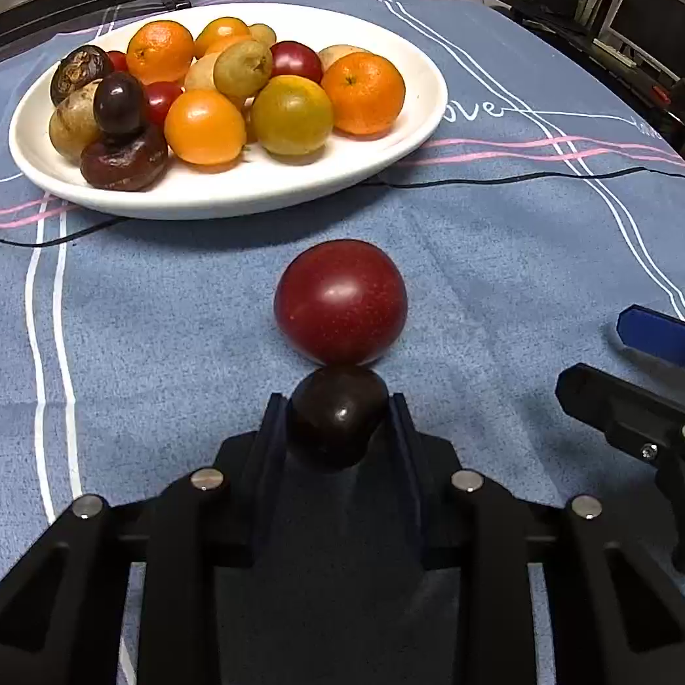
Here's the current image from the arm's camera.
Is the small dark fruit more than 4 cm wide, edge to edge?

No

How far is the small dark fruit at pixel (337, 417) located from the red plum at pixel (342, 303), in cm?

3.2 cm

